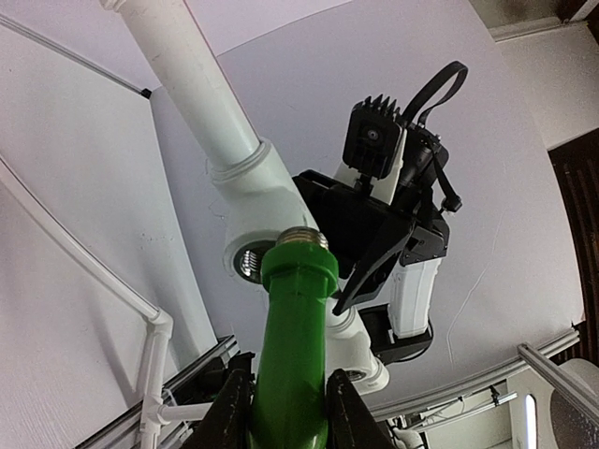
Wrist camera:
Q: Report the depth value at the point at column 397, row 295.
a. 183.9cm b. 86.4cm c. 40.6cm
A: c.
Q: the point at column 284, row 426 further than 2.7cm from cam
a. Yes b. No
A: a.
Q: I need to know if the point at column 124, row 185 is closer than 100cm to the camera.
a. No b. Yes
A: b.
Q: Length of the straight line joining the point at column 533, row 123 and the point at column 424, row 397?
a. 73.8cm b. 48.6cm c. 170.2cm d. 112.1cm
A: a.
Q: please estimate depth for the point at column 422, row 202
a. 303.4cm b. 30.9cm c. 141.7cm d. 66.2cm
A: b.
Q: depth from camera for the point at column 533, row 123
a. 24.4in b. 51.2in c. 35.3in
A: a.
